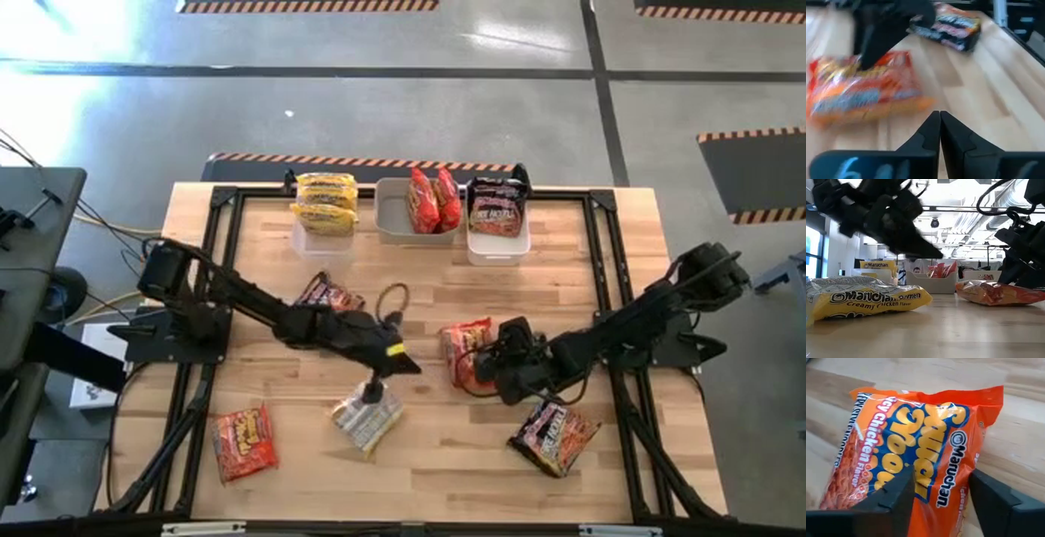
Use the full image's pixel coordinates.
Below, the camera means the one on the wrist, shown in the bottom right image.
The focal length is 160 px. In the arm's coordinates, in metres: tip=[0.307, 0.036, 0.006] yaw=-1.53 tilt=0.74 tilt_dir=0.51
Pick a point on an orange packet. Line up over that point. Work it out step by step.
Orange packet: pixel (913, 432)
Spot straight below the gripper: (942, 475)
Gap right in the picture ≈ -0.012 m
Gap up in the picture ≈ 0.026 m
Picture right, in the arm's axes = (cos(yaw), sin(yaw)) = (cos(-1.53), sin(-1.53)) = (0.041, -0.999)
Picture up, in the arm's axes = (-sin(yaw), cos(yaw)) = (0.999, 0.041)
Move = gap right × picture right + gap up × picture up = -0.012 × (0.041, -0.999) + 0.026 × (0.999, 0.041) = (0.025, 0.013) m
Goal = tip + move = (0.307, 0.036) + (0.025, 0.013) = (0.332, 0.049) m
Length of the move = √(0.025² + 0.013²) = 0.028 m
Lined up already (within 0.02 m)? 0.028 ≥ 0.02, so no
